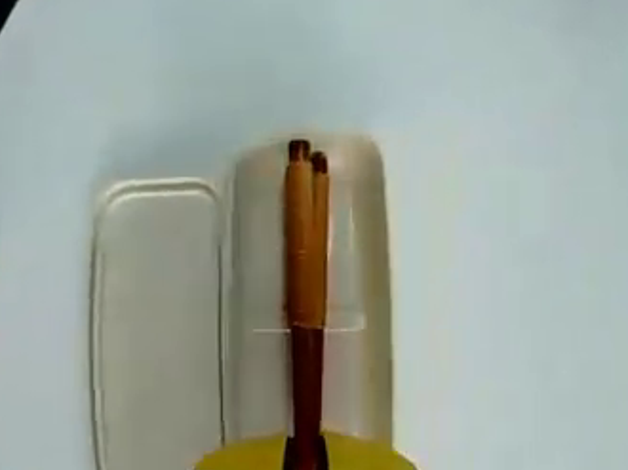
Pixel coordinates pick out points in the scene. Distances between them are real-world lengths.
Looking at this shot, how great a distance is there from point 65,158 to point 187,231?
69mm

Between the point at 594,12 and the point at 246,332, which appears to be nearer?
the point at 246,332

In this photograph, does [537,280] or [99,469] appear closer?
[99,469]

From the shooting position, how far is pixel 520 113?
0.556 ft

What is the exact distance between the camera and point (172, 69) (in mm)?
162

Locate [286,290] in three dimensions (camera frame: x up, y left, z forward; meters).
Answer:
(-0.018, 0.009, 0.133)

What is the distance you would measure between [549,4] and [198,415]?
297 mm

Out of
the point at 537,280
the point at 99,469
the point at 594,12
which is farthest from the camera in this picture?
the point at 594,12

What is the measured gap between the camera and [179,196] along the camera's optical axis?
146mm

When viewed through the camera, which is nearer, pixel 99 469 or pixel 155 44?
pixel 99 469

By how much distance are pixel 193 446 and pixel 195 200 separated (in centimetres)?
9.1

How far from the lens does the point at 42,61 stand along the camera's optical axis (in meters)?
0.16

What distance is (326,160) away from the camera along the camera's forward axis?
147 millimetres

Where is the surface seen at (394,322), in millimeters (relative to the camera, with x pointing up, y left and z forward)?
(-31, -29, 141)

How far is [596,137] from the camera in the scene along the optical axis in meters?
0.17

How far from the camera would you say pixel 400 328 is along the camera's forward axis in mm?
140

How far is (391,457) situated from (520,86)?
17.7 cm

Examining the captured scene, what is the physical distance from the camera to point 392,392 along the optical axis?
13.1 cm

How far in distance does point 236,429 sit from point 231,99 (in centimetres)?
12.9

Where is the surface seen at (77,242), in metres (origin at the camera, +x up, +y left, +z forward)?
(-0.002, 0.093, 0.140)

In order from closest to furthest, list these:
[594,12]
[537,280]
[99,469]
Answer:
[99,469] < [537,280] < [594,12]

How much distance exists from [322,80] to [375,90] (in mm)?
23

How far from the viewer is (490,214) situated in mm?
154
